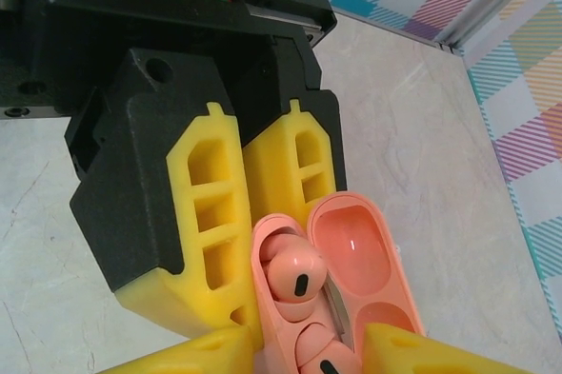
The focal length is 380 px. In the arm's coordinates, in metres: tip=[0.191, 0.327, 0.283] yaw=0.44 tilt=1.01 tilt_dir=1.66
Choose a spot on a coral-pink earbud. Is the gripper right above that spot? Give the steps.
Coral-pink earbud: pixel (329, 365)
Spot straight below the gripper: (301, 345)
Error right in the picture ≈ 0.008 m
Error up in the picture ≈ -0.005 m
Picture right, in the arm's axes = (cos(yaw), sin(yaw)) = (cos(0.44), sin(0.44)) = (0.905, 0.426)
Picture up, in the arm's axes = (-sin(yaw), cos(yaw)) = (-0.426, 0.905)
Move = error right · picture right + error up · picture up = 0.008 · (0.905, 0.426) + (-0.005) · (-0.426, 0.905) = (0.009, -0.001) m
Goal = tip + move = (0.191, 0.327) + (0.009, -0.001) = (0.200, 0.326) m
Length of the move = √(0.009² + (-0.001)²) = 0.009 m
Lined up (within 0.02 m)? 0.009 < 0.02, so yes
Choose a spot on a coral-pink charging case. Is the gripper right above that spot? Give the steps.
Coral-pink charging case: pixel (348, 230)
Spot straight below the gripper: (301, 345)
Error right in the picture ≈ 0.010 m
Error up in the picture ≈ 0.029 m
Picture right, in the arm's axes = (cos(yaw), sin(yaw)) = (cos(0.44), sin(0.44)) = (0.905, 0.426)
Picture up, in the arm's axes = (-sin(yaw), cos(yaw)) = (-0.426, 0.905)
Move = error right · picture right + error up · picture up = 0.010 · (0.905, 0.426) + 0.029 · (-0.426, 0.905) = (-0.003, 0.031) m
Goal = tip + move = (0.191, 0.327) + (-0.003, 0.031) = (0.188, 0.358) m
Length of the move = √((-0.003)² + 0.031²) = 0.031 m
Lined up (within 0.02 m)? 0.031 ≥ 0.02, so no
